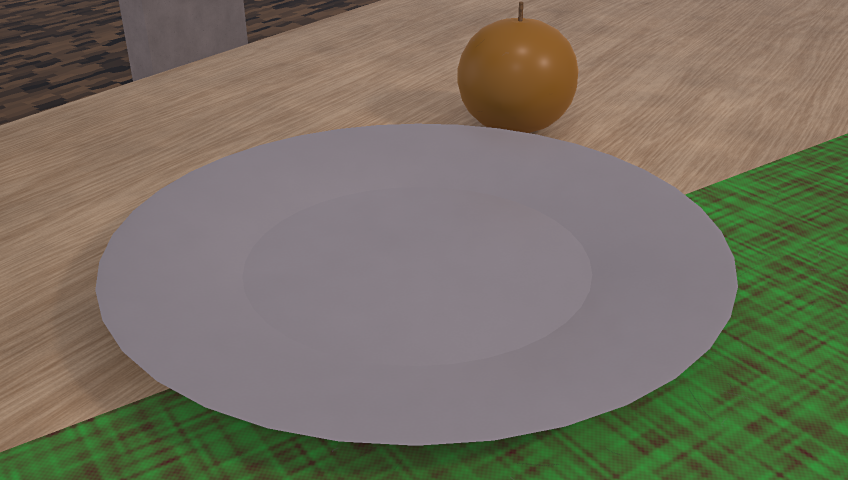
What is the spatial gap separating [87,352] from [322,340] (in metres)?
0.084

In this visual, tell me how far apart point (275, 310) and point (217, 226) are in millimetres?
66

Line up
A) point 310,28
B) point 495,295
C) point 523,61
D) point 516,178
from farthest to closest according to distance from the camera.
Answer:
1. point 310,28
2. point 523,61
3. point 516,178
4. point 495,295

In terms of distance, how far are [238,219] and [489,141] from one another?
0.453ft

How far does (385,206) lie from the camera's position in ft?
1.272

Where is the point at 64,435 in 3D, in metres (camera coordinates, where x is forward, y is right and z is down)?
(0.258, -0.112, 0.061)

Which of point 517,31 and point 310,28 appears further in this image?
point 310,28

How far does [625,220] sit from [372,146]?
0.454 feet

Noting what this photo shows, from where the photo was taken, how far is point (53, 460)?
248 mm

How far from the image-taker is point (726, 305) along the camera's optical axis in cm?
29.0

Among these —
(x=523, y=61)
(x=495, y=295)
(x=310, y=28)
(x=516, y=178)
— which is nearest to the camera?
(x=495, y=295)

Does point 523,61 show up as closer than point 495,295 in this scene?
No

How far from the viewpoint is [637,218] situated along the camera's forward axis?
0.359 meters

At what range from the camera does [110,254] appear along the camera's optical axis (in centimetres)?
32.3

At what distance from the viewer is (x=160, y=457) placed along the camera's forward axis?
0.818ft

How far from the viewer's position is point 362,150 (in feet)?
1.393

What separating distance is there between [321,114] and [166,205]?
16.5 cm

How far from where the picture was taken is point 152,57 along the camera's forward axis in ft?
6.380

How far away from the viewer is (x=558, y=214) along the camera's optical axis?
0.377 meters

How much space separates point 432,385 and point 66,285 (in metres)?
0.167

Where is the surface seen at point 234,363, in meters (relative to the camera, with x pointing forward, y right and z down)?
(0.269, -0.062, 0.040)

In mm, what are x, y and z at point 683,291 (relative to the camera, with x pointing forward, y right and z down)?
(304, 95, 19)
